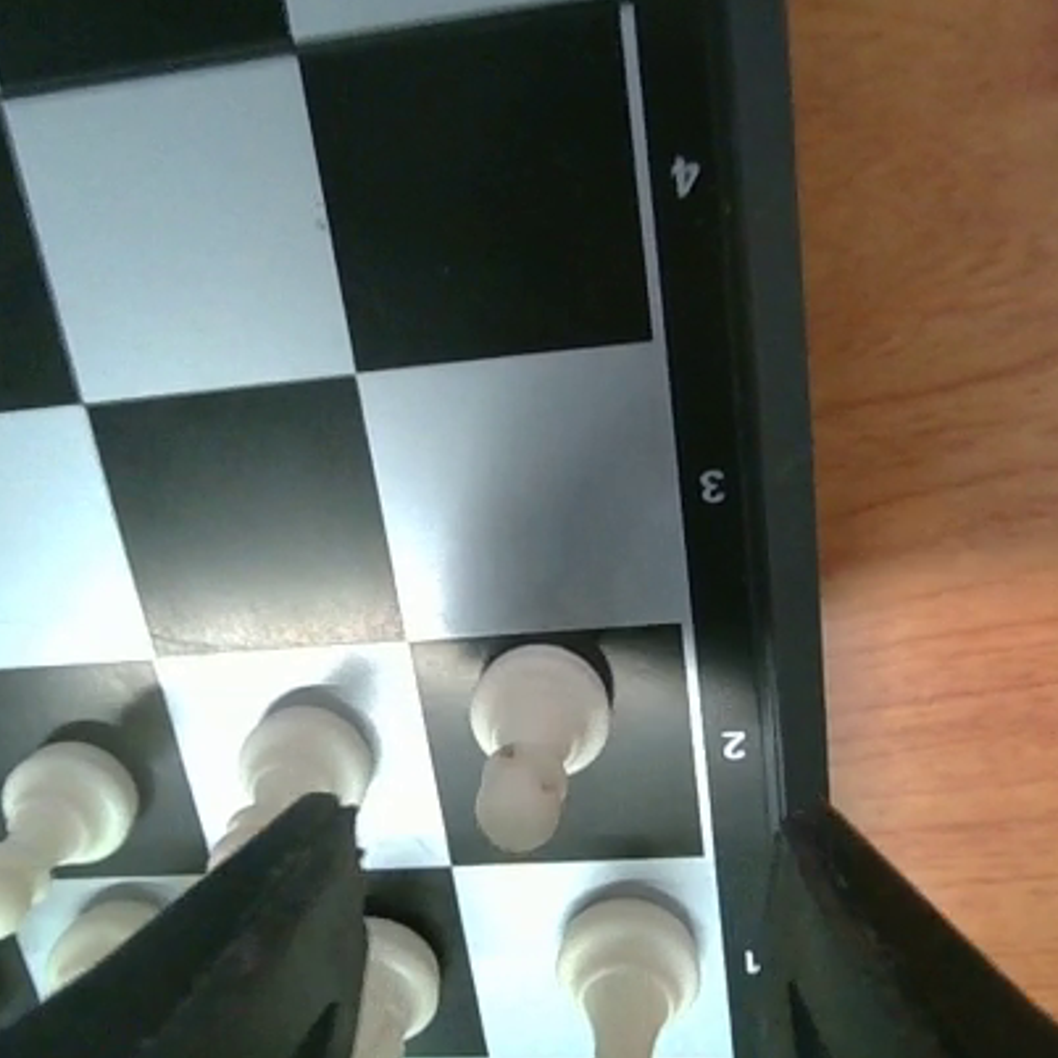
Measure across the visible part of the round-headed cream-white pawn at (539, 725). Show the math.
Physical size ≈ 2.2 cm
Endpoints: (539, 646), (539, 846)
Apparent size = 846 − 646 = 200 px
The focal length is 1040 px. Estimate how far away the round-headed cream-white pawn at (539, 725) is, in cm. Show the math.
Distance = focal length × physical size ÷ apparent size = 1040 × 2.2 ÷ 200 = 11.4 cm
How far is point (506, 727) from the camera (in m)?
0.114
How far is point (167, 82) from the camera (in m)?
0.101
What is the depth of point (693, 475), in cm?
10.9
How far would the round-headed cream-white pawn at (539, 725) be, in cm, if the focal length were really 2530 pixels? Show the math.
Distance = focal length × physical size ÷ apparent size = 2530 × 2.2 ÷ 200 = 27.8 cm
